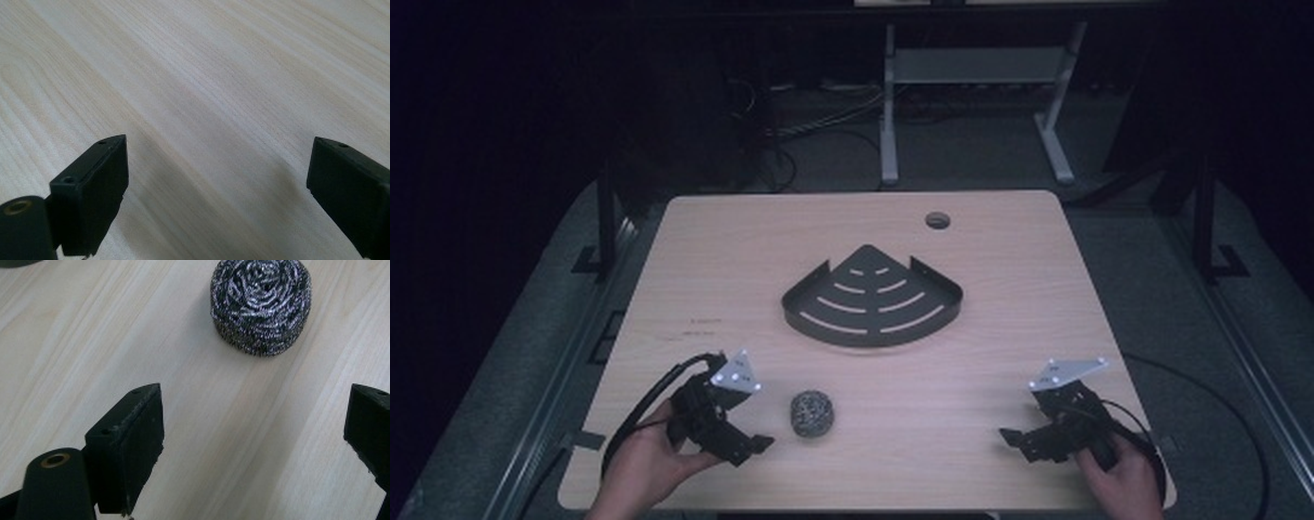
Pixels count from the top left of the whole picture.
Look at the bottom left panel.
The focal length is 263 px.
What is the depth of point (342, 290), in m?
0.178
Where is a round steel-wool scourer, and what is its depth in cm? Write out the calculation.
Location: (261, 296)
Opposite edges: (212, 300), (310, 300)
Size in the image = 310 - 212 = 98 px
True size ≈ 5.2 cm
Distance = focal length × true size / size in the image = 263 × 5.2 / 98 = 14.0 cm
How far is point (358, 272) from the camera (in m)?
0.180
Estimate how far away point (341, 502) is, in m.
0.153
